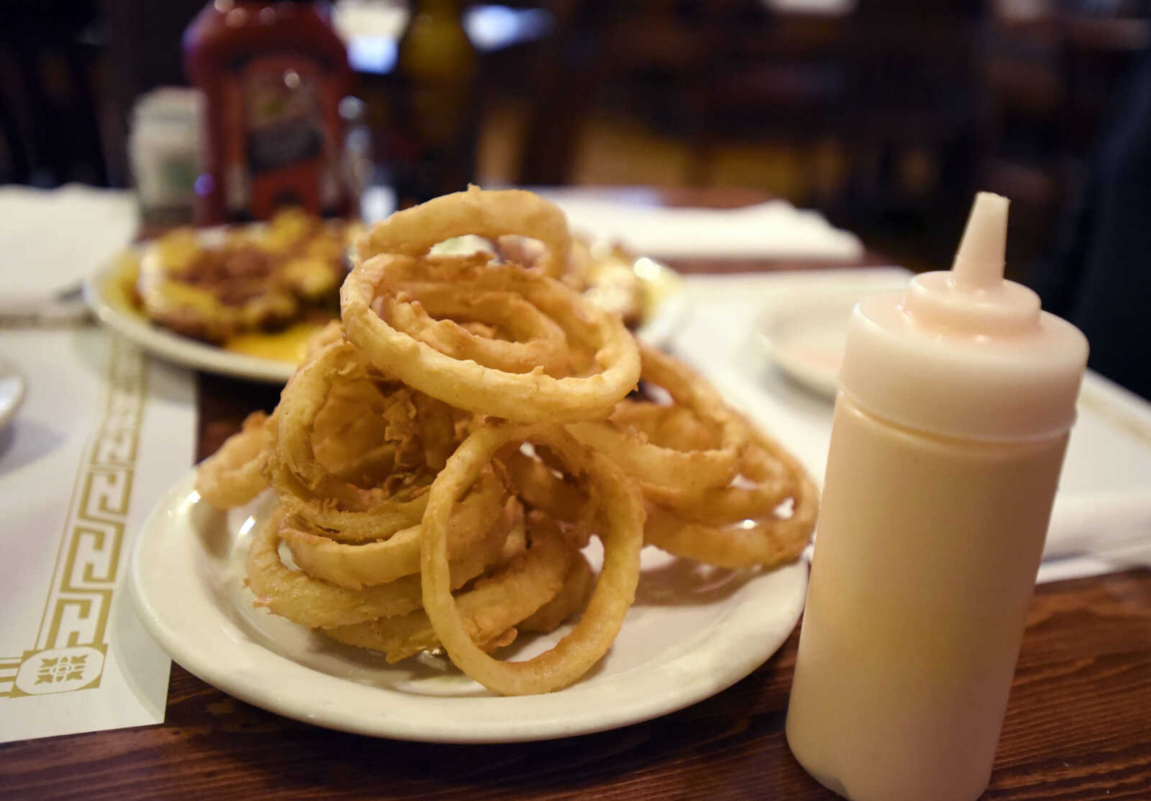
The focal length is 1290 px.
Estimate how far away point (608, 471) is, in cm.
41.3
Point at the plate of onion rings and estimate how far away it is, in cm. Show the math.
Location: (479, 510)
Opposite edges: (138, 538), (815, 487)
Size in pixels = √((815 − 138)² + (538 − 487)²) = 679 px
Real size ≈ 21.7 cm
Distance from the camera = focal length × real size ÷ size in pixels = 1290 × 21.7 ÷ 679 = 41.2 cm
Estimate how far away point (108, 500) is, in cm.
52.0
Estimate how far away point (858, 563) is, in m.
0.360
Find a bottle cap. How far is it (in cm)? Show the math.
Location: (966, 347)
Opposite edges: (849, 337), (1086, 358)
Size in pixels = √((1086 − 849)² + (358 − 337)²) = 238 px
Real size ≈ 6.2 cm
Distance from the camera = focal length × real size ÷ size in pixels = 1290 × 6.2 ÷ 238 = 33.6 cm
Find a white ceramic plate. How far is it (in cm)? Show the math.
Location: (427, 691)
Opposite edges: (142, 617), (759, 663)
Size in pixels = √((759 − 142)² + (663 − 617)²) = 619 px
Real size ≈ 19.1 cm
Distance from the camera = focal length × real size ÷ size in pixels = 1290 × 19.1 ÷ 619 = 39.8 cm
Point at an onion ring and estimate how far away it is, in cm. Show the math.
Location: (490, 380)
Opposite edges: (341, 308), (635, 380)
Size in pixels = √((635 − 341)² + (380 − 308)²) = 303 px
Real size ≈ 9.0 cm
Distance from the camera = focal length × real size ÷ size in pixels = 1290 × 9.0 ÷ 303 = 38.3 cm
